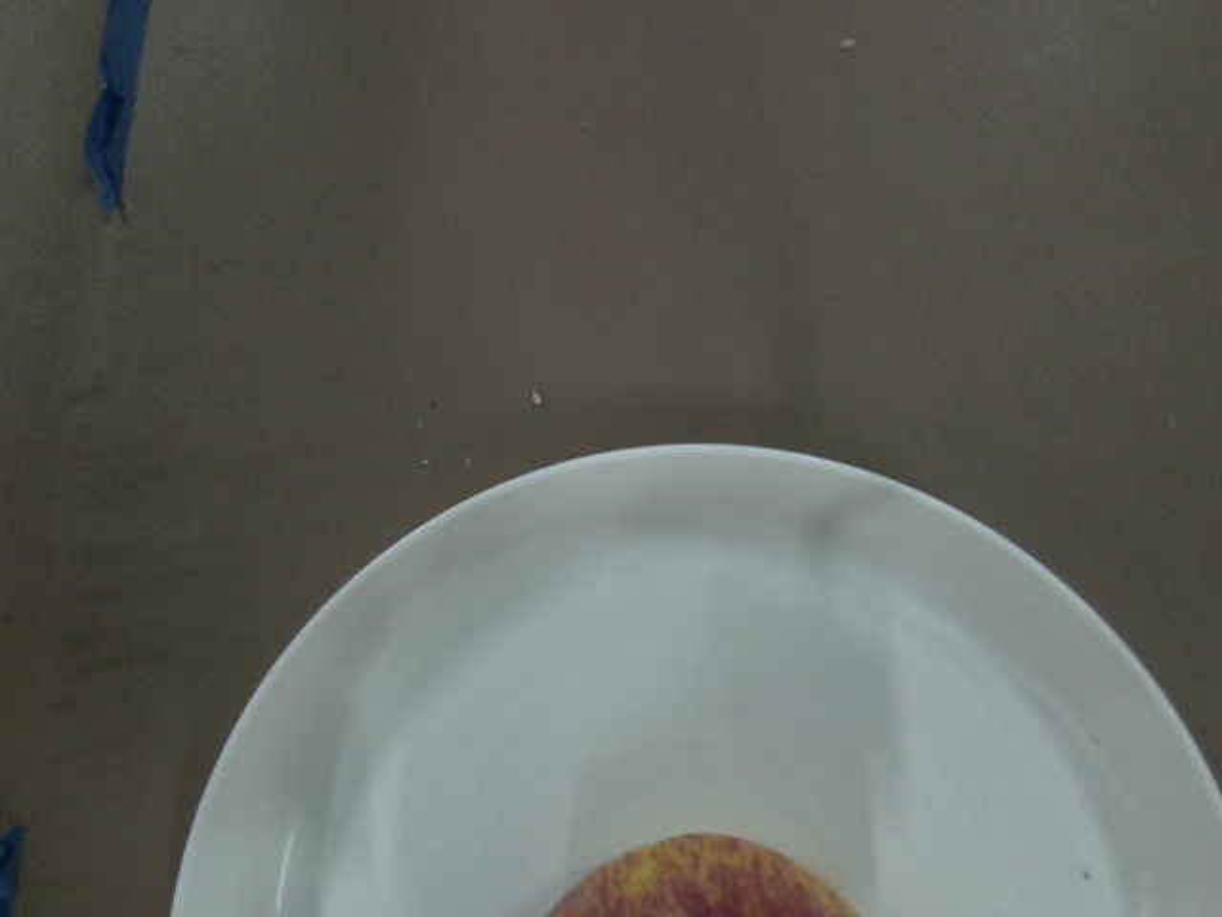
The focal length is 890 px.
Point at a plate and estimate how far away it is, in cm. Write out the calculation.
Location: (478, 671)
Opposite edges: (264, 681), (1152, 681)
Size in pixels = 1152 - 264 = 888 px
Physical size ≈ 15.6 cm
Depth = focal length × physical size / size in pixels = 890 × 15.6 / 888 = 15.6 cm
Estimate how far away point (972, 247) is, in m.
0.184
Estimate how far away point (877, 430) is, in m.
0.179
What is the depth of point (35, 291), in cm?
19.2
